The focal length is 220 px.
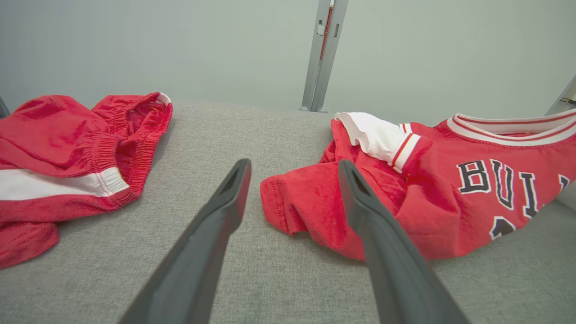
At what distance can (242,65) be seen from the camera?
662mm

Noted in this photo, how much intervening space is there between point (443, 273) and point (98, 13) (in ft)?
2.885

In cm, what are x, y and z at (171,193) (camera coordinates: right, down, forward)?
(-11.2, 3.7, 21.1)

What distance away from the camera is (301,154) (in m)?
0.286

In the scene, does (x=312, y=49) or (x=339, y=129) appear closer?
(x=339, y=129)

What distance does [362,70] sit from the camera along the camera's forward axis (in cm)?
69.0

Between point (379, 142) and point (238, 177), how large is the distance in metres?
0.218

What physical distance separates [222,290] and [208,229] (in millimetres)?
114

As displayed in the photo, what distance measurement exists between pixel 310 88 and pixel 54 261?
26.90 inches

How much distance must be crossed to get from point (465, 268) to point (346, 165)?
0.604ft

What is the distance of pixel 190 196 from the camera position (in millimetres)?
211

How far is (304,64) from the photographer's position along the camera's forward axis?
66.9cm

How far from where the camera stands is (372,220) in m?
0.073

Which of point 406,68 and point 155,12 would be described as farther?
point 406,68

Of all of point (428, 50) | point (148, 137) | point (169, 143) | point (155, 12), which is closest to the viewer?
point (148, 137)

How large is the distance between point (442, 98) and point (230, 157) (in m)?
0.814

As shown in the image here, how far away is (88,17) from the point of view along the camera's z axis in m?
0.557

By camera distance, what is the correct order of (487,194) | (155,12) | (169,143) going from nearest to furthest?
(487,194), (169,143), (155,12)

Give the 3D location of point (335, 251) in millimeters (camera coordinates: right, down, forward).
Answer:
(38, 76, 171)

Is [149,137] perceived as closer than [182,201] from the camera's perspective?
No

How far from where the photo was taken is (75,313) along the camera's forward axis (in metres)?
0.130

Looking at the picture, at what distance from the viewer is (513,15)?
2.003 ft

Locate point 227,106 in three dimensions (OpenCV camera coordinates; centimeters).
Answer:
(-11.0, -8.7, 39.9)
